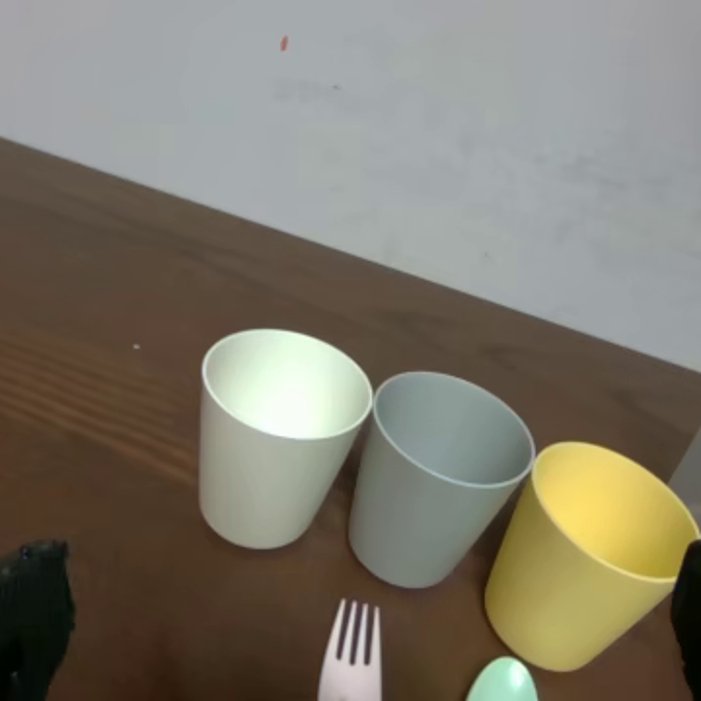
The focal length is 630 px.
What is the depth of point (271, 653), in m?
0.260
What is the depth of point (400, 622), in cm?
28.9
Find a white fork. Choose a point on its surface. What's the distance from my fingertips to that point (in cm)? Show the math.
Where the fingertips would meet: pixel (357, 575), depth ≈ 9.5 cm
White fork: pixel (351, 659), depth ≈ 26.7 cm
Ahead = object depth - fingertip depth = 26.7 - 9.5 = 17.2 cm
Right of the fingertips ≈ -0.4 cm
Down from the fingertips ≈ 9.7 cm
Total distance = √(ahead² + right² + down²) = √(17.2² + (-0.4)² + 9.7²) = 19.8 cm
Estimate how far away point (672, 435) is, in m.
0.503
